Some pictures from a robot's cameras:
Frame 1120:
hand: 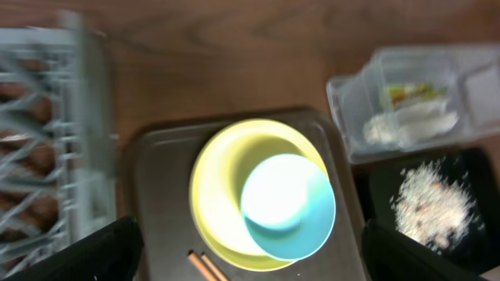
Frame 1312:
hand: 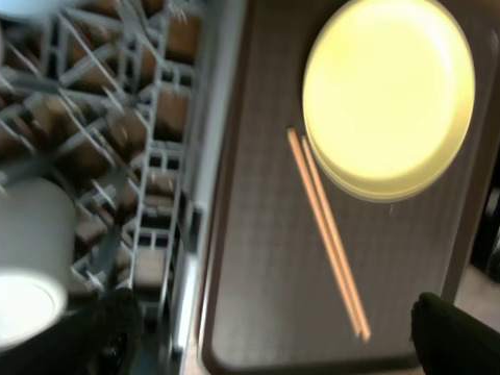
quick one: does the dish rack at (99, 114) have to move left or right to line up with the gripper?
right
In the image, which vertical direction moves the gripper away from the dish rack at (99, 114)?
down
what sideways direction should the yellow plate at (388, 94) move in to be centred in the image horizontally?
left
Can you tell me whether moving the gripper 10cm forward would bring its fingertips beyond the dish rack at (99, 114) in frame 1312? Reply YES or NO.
NO
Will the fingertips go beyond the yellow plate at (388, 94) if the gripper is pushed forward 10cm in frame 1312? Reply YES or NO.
NO
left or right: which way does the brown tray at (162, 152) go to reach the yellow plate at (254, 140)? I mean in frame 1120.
right
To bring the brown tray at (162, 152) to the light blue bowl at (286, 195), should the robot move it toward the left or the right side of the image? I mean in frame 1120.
right
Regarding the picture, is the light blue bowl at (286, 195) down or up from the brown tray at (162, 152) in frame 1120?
down
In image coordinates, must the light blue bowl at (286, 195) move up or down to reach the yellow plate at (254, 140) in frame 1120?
up
